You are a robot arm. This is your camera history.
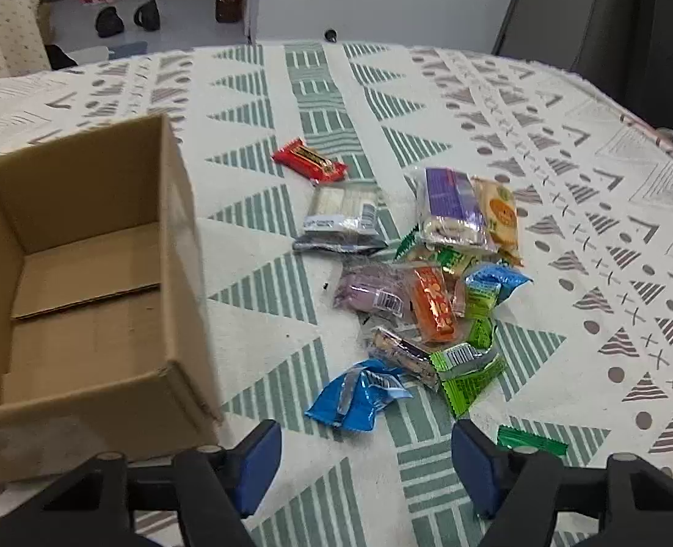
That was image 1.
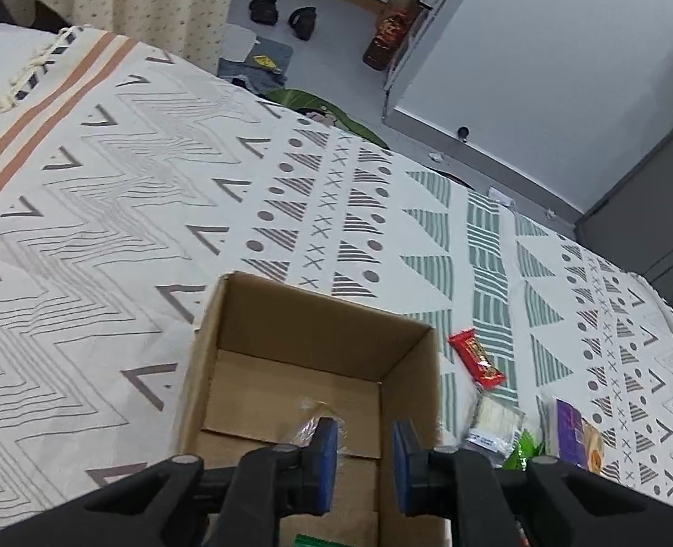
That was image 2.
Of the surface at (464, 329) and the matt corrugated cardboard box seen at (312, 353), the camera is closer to the matt corrugated cardboard box seen at (312, 353).
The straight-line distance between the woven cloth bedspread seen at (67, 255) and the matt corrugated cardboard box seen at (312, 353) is 23.7 cm.
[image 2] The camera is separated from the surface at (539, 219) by 164.4 cm.
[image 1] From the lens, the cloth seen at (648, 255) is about 40.0 cm away.
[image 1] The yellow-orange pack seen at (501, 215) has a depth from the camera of 36.4 cm.
